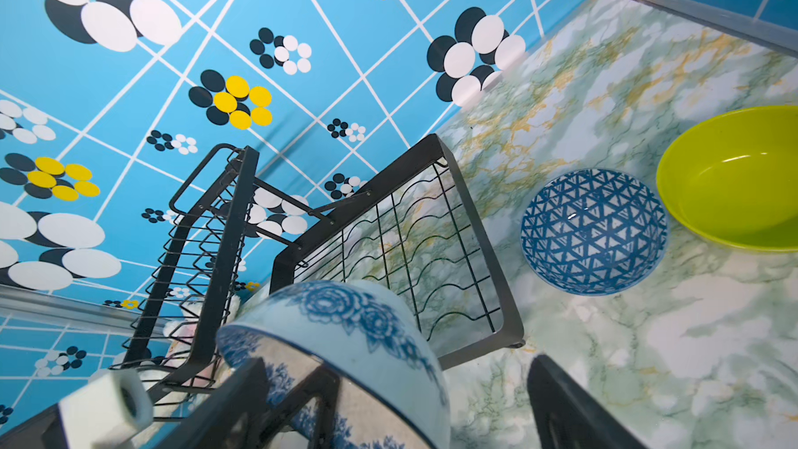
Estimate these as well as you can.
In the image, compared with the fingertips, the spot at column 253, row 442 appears lower.
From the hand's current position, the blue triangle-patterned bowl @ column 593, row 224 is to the right.
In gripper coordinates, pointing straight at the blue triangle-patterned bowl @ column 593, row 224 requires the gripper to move down.
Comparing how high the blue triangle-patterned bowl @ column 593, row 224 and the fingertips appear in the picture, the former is higher.
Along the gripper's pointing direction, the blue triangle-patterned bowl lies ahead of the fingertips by 20.8 centimetres.
